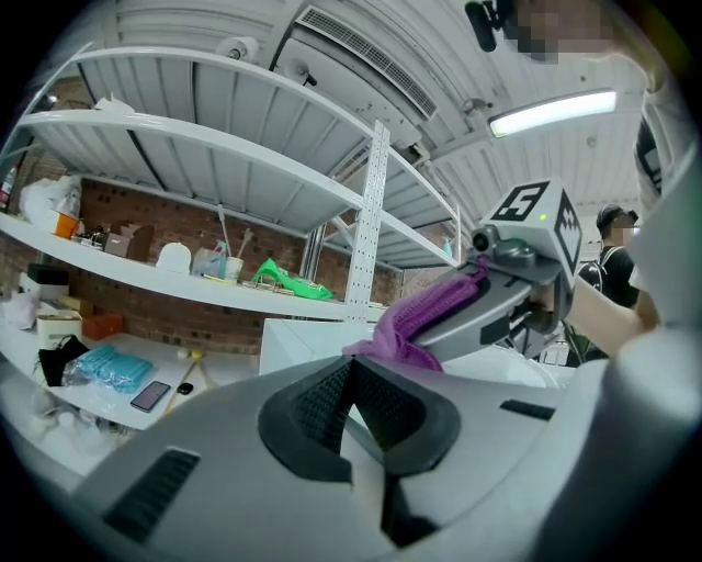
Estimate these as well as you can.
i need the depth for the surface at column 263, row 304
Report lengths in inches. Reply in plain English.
The depth is 16.0 in.
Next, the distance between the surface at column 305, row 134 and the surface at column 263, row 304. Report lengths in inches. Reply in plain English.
It's about 35.7 in.
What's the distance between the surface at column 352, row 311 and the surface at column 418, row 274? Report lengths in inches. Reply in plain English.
Around 66.4 in, point to point.
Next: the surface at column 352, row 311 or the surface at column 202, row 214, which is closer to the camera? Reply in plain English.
The surface at column 352, row 311, I think.
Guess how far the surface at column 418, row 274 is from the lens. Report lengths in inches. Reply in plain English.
Around 79.8 in.
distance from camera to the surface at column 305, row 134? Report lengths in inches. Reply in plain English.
It's roughly 28.4 in from the lens.
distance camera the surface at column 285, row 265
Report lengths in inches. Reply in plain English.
It's 42.4 in away.
